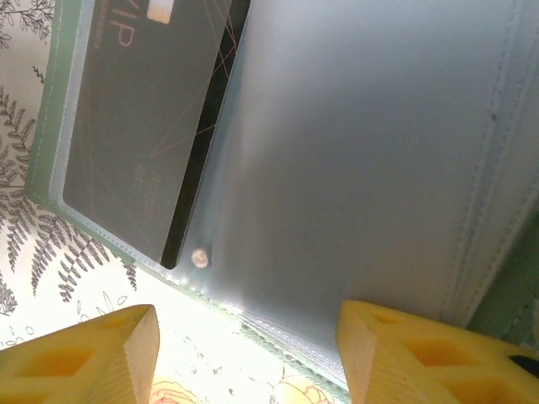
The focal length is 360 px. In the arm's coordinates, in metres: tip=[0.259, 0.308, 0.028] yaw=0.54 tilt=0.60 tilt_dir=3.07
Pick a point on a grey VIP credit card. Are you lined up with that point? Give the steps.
Grey VIP credit card: at (167, 20)
Where the gripper would land if it went straight down: (271, 300)
Gap right in the picture ≈ -0.027 m
Gap up in the picture ≈ 0.080 m
Picture right, in the arm's axes = (cos(yaw), sin(yaw)) = (cos(0.54), sin(0.54)) = (0.858, 0.514)
Picture up, in the arm's axes = (-sin(yaw), cos(yaw)) = (-0.514, 0.858)
Move = gap right × picture right + gap up × picture up = -0.027 × (0.858, 0.514) + 0.080 × (-0.514, 0.858) = (-0.064, 0.055) m
Goal = tip + move = (0.259, 0.308) + (-0.064, 0.055) = (0.195, 0.363) m
Distance to move = √((-0.064)² + 0.055²) = 0.084 m
Lined up (within 0.02 m)? 0.084 ≥ 0.02, so no
